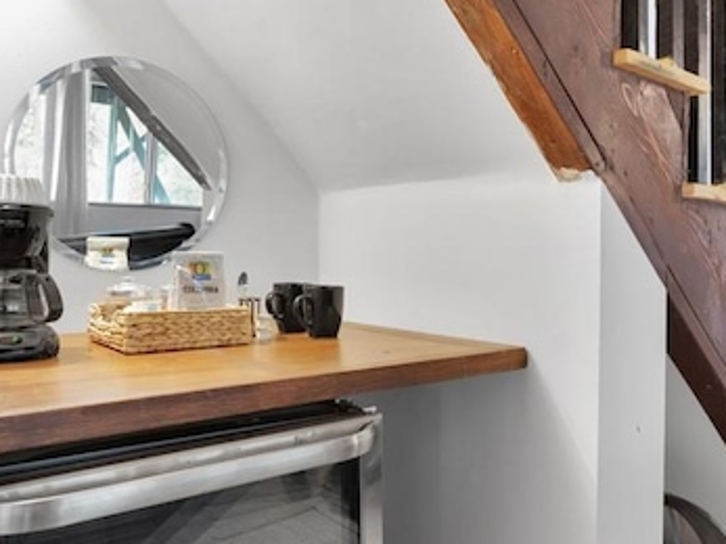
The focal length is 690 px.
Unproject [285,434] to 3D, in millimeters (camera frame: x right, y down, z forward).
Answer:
(-112, 239, 1040)

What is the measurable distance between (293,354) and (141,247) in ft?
1.91

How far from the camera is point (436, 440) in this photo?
58.7 inches

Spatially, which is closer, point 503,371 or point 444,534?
point 503,371

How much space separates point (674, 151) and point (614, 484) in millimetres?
629

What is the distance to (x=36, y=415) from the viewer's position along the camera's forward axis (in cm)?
80

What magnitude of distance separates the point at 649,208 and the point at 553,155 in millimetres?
222

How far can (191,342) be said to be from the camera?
1.27m

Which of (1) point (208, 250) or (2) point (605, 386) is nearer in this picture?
(2) point (605, 386)

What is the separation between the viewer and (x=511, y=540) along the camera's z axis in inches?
51.6

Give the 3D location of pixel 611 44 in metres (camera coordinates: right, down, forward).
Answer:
(0.43, -0.39, 1.15)

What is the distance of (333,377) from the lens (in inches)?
40.5

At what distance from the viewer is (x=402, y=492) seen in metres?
1.60

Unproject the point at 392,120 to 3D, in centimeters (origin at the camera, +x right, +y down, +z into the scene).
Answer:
(6, -31, 139)

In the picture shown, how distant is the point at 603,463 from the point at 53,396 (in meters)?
0.86

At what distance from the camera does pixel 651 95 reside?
48.8 inches

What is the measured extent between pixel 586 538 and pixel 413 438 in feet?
1.57

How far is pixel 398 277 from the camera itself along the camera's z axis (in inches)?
62.3

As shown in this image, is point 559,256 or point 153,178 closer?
point 559,256

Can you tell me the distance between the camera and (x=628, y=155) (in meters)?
1.17

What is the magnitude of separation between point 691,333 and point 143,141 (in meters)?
1.25
